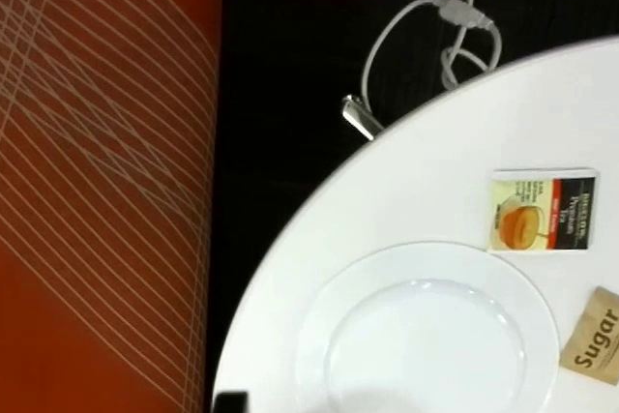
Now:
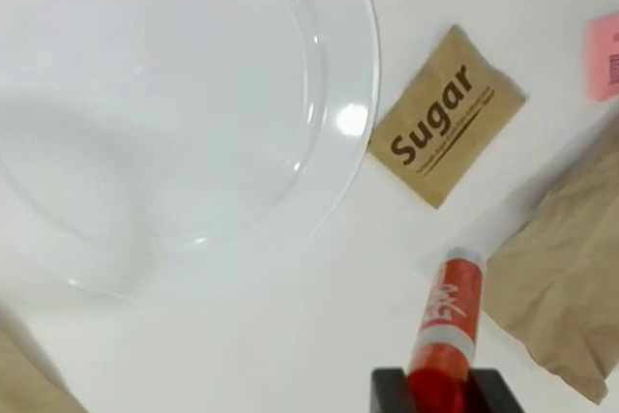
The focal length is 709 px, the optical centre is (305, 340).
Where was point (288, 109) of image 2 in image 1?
[503, 359]
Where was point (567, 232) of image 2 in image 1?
out of view
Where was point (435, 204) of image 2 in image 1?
[614, 383]
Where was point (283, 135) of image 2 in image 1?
[503, 372]
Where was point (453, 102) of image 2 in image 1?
[608, 328]
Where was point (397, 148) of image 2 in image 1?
[578, 361]
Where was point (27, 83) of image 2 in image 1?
[357, 387]
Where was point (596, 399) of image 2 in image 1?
out of view
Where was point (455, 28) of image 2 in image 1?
[598, 288]
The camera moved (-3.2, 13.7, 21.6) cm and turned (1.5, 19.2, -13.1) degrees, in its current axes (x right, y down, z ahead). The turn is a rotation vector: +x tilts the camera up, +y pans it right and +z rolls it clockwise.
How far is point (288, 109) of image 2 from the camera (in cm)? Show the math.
Match in image 1: (503, 359)
Lens distortion: small
Without the rotation = (503, 359) rotated by (-1.5, -19.2, 13.1) degrees = (251, 393)
Parallax in y = 393 - 109 = 284 px
Pixels from centre = 393 - 340 = 53 px
Depth = (focal length * move down - pixels from centre * move ahead) / parallax = (709 * 13.7 - 53 * 21.6) / 284 = (9713.3 - 1144.8) / 284 = 8568.5 / 284 = 30.2 cm
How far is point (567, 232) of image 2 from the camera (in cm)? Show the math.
Match in image 1: out of view, so can't triangulate
Depth ~ 34.6 cm
